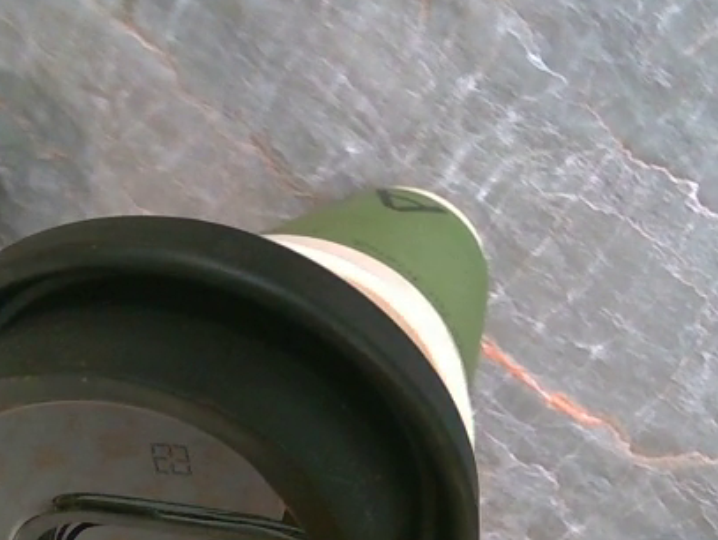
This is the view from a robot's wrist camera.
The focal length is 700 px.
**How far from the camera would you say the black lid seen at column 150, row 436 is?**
Approx. 0.079 metres

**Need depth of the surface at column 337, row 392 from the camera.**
Approx. 0.081 metres

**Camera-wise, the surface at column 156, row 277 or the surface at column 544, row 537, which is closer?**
The surface at column 156, row 277

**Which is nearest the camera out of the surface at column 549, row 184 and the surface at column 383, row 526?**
The surface at column 383, row 526

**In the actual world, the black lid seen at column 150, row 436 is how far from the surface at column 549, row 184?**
Approx. 0.179 metres

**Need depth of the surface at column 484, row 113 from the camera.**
Approx. 0.229 metres

